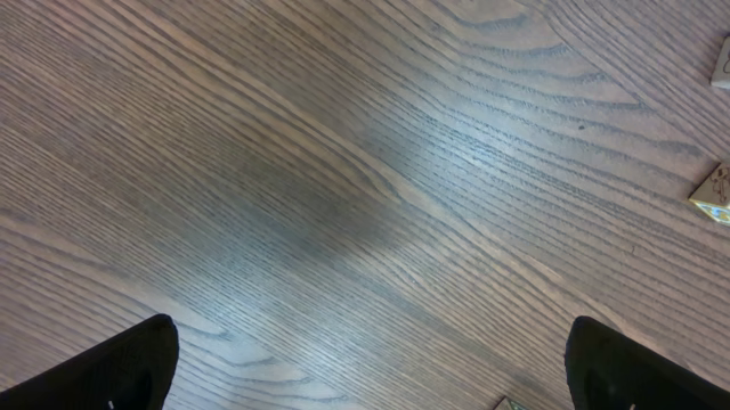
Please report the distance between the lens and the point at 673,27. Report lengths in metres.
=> Looks like 0.223 metres.
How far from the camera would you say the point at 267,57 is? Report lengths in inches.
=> 8.8 inches or so.
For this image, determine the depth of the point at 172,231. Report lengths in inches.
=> 9.7 inches from the camera.
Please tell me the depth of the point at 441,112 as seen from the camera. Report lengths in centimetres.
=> Estimated at 23.2 centimetres.
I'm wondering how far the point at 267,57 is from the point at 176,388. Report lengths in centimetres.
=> The distance is about 24.7 centimetres.
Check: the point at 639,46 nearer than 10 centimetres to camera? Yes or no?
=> No.
